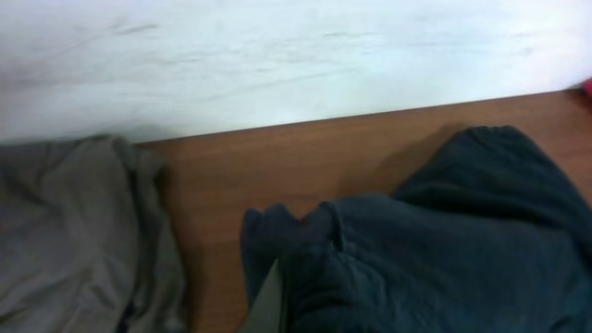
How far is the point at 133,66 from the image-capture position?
29.0 centimetres

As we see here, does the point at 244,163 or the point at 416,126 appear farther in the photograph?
the point at 416,126

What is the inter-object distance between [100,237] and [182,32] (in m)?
0.203

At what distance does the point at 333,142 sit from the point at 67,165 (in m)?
0.307

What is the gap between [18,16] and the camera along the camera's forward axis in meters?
0.230

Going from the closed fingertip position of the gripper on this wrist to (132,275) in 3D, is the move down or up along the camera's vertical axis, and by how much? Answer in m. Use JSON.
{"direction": "down", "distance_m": 0.068}

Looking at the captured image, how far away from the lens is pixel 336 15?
0.283 metres

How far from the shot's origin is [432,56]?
0.360 m

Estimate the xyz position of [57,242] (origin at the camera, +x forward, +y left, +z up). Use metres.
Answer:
(0.292, 0.235, -0.075)

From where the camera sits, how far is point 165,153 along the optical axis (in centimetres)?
39.1

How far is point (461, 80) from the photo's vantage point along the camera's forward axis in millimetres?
414

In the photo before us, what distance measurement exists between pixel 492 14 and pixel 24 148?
53.7 centimetres

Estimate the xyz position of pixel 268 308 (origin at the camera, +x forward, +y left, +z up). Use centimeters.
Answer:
(6.3, 0.6, -3.0)

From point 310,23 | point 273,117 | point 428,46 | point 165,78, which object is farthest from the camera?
point 273,117

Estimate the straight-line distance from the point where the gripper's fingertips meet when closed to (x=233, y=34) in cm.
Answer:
25.0

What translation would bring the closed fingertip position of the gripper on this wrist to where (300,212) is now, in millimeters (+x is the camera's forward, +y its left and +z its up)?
(272, -5, -21)

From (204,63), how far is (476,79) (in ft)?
1.199

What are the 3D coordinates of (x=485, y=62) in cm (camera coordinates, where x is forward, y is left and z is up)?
(38.9, -24.6, 13.7)

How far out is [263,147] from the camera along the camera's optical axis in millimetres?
405

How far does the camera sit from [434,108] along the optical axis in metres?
0.455

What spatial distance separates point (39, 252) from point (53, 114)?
14.7 cm

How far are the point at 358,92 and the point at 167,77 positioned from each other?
230mm

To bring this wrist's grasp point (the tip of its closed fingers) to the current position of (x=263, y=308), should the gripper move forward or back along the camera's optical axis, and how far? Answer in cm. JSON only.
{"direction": "back", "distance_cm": 3.2}

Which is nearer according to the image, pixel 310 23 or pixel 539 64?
pixel 310 23

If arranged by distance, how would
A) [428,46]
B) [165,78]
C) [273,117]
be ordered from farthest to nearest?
[273,117] → [428,46] → [165,78]

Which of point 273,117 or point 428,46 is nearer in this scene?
point 428,46

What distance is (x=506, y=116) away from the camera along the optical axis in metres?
0.459
